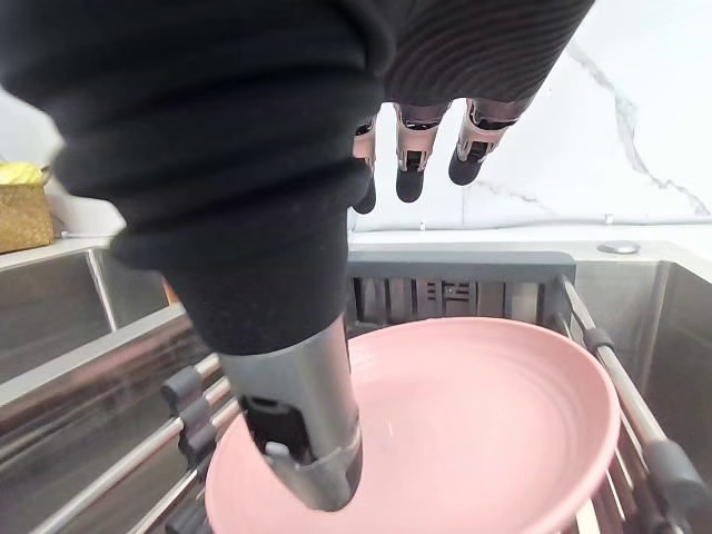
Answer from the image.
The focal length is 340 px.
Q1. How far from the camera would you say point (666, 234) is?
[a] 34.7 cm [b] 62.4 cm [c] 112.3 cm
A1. a

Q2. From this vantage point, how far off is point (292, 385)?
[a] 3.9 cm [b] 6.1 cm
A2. b

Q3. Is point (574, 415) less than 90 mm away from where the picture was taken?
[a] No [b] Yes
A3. a

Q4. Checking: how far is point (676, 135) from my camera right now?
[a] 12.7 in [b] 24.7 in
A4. a

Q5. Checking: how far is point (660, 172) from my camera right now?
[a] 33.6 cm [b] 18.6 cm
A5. a

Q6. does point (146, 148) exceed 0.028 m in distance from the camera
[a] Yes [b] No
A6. a

